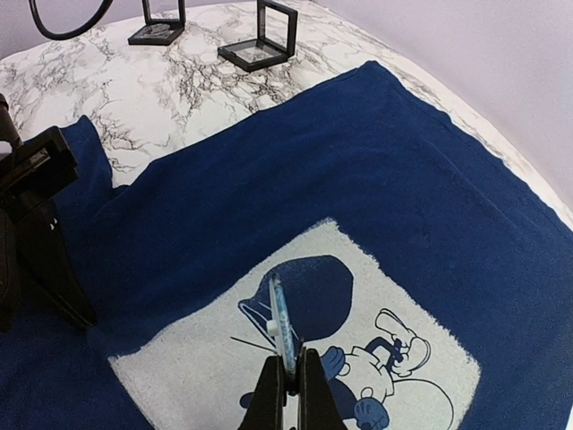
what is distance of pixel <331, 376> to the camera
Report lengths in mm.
162mm
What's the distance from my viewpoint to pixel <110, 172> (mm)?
230mm
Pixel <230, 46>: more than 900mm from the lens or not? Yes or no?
no
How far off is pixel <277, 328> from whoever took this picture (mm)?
91mm
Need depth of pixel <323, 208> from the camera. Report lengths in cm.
23.6cm
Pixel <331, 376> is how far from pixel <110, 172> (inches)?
8.9in
